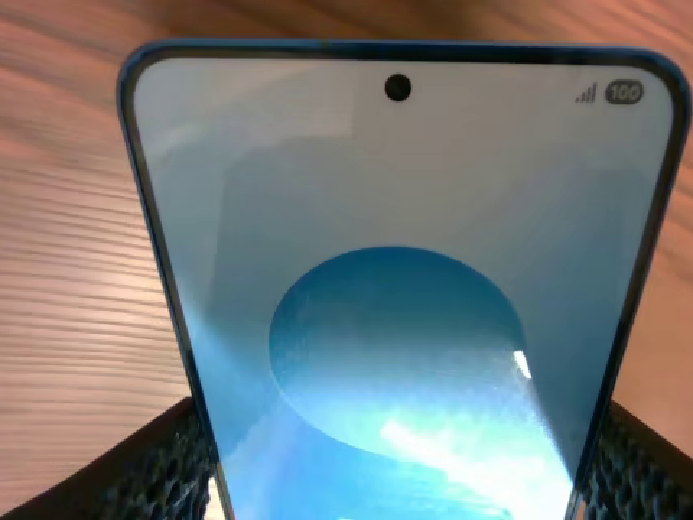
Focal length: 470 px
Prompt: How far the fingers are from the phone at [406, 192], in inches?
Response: The gap is 2.1 in.

